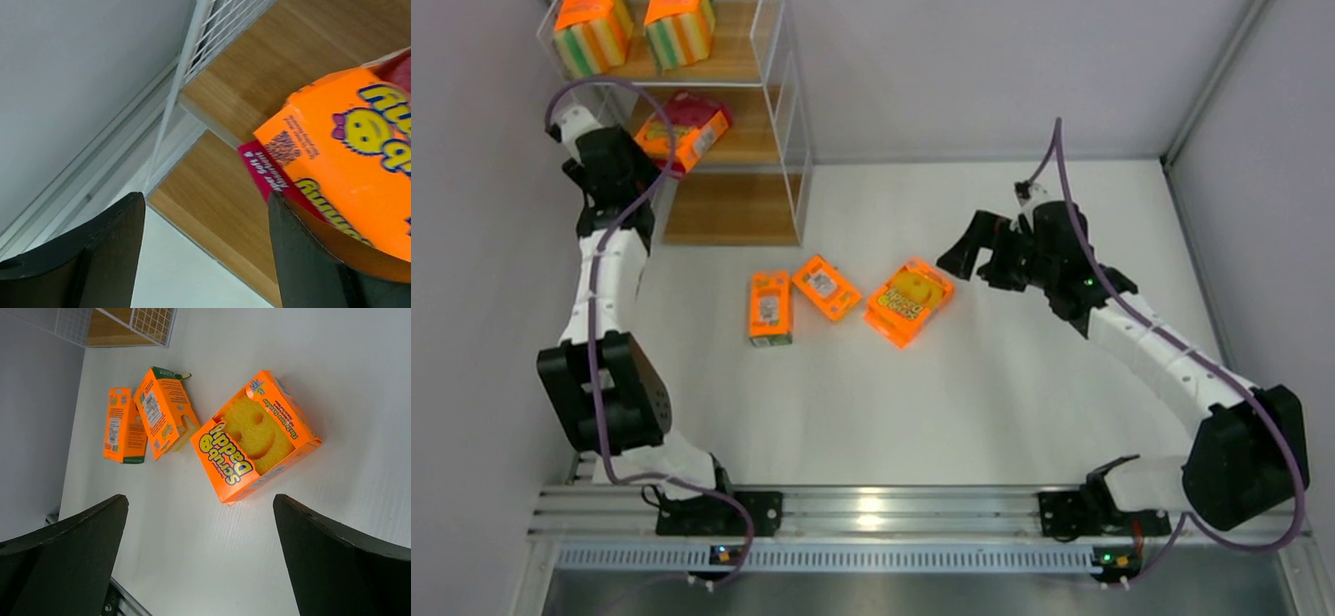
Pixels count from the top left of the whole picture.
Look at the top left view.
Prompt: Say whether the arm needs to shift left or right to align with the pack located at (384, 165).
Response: right

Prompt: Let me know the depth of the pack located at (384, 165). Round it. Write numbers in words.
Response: fourteen centimetres

